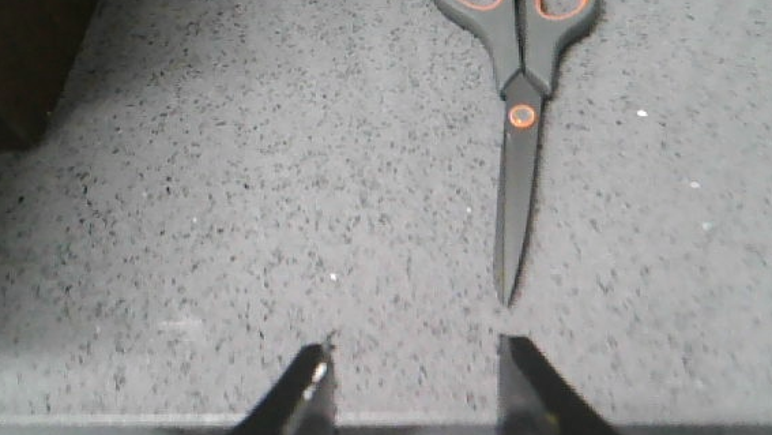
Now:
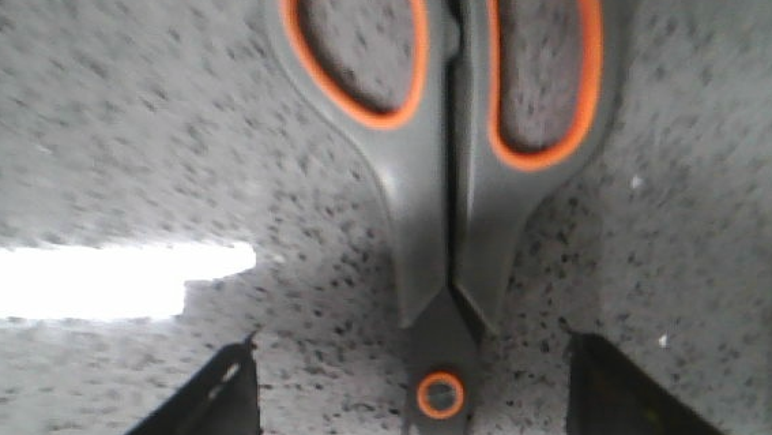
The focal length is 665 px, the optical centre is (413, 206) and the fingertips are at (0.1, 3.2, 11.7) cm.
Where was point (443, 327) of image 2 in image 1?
[520, 87]
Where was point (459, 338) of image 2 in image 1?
[529, 91]
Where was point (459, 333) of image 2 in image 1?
[529, 89]
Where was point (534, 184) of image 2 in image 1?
[561, 24]
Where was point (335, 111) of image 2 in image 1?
[462, 7]
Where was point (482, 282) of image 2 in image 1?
[539, 64]
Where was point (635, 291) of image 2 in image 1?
[629, 85]
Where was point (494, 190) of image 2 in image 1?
[541, 28]
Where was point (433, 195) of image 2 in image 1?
[511, 33]
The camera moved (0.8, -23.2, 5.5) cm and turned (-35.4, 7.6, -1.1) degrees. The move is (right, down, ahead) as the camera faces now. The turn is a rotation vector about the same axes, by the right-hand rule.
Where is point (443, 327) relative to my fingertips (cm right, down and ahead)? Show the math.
Match in image 1: (520, 87)
Lens distortion: small
Corrected for the turn = (520, 87) rotated by (35.4, -7.6, 1.1) degrees = (460, -462)
Disparity in y = -462 − 327 = -789 px
Pixels from centre = -462 − 206 = -668 px
Depth = (focal length × move down − pixels from centre × move ahead) ÷ disparity = (665 × (-23.2) − (-668) × 5.5) ÷ (-789) = (-15428 − (-3674)) ÷ (-789) = -11754 ÷ (-789) = 14.9 cm
Right of the camera = (x − centre x) × depth ÷ focal length = (443 − 413) × 14.9 ÷ 665 = 0.7 cm
Down from the camera = (y − centre y) × depth ÷ focal length = (327 − 206) × 14.9 ÷ 665 = 2.7 cm
Offset = (right, down, depth) − fingertips = (0.7, 2.7, 14.9) − (0.1, 3.2, 11.7) = (0.6, -0.5, 3.2) cm
Between the fingers? no
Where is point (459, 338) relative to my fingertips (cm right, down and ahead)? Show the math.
Match in image 1: (529, 91)
Lens distortion: small
Corrected for the turn = (529, 91) rotated by (35.4, -7.6, 1.1) degrees = (472, -453)
Disparity in y = -453 − 338 = -791 px
Pixels from centre = -453 − 206 = -659 px
Depth = (focal length × move down − pixels from centre × move ahead) ÷ disparity = (665 × (-23.2) − (-659) × 5.5) ÷ (-791) = (-15428 − (-3624.5)) ÷ (-791) = -11803.5 ÷ (-791) = 14.9 cm
Right of the camera = (x − centre x) × depth ÷ focal length = (459 − 413) × 14.9 ÷ 665 = 1.0 cm
Down from the camera = (y − centre y) × depth ÷ focal length = (338 − 206) × 14.9 ÷ 665 = 3.0 cm
Offset = (right, down, depth) − fingertips = (1.0, 3.0, 14.9) − (0.1, 3.2, 11.7) = (0.9, -0.2, 3.2) cm
Between the fingers? no
